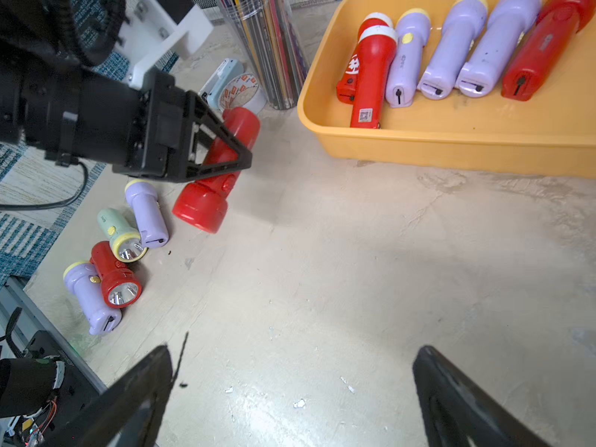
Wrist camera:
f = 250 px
| depth of the red flashlight at [207, 194] | 23.2 cm |
| pixel [369, 243] depth | 28.3 cm |
| pixel [357, 321] depth (from camera) | 25.6 cm |
